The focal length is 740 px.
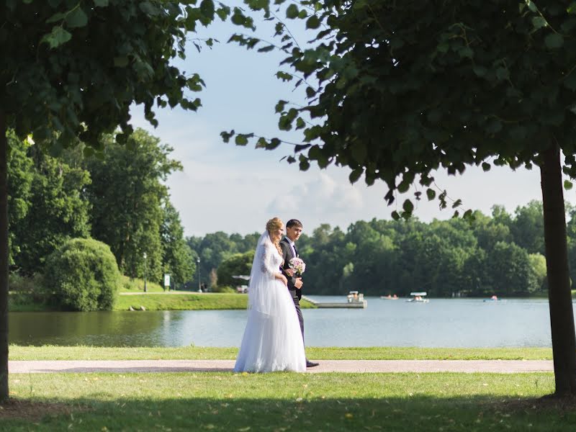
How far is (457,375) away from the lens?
971 cm

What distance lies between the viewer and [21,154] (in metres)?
53.6

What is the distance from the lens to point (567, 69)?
5402 mm

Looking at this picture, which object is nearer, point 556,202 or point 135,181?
point 556,202

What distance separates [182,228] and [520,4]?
68707 millimetres

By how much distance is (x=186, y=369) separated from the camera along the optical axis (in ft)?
34.7

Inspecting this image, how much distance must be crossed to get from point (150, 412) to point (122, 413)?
0.25 meters

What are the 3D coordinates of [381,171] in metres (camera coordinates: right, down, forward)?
(0.79, -0.37, 6.30)

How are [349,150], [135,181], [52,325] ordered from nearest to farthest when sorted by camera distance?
1. [349,150]
2. [52,325]
3. [135,181]

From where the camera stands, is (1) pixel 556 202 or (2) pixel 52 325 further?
(2) pixel 52 325

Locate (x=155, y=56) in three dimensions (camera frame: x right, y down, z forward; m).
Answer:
(-1.24, -1.49, 6.94)

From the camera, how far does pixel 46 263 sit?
2023 inches

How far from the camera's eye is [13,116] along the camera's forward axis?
23.4 ft

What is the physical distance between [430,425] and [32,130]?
4.24m

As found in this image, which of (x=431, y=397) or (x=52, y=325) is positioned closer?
(x=431, y=397)

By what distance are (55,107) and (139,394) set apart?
356cm

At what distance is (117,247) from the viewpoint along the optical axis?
64036mm

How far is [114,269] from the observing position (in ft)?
169

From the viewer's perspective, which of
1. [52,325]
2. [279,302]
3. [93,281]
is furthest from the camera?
[93,281]

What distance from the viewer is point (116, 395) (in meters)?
7.73

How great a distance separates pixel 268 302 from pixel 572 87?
604 cm

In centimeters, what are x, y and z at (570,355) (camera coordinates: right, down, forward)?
(266, 131, 705)

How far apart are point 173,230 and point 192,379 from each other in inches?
2483
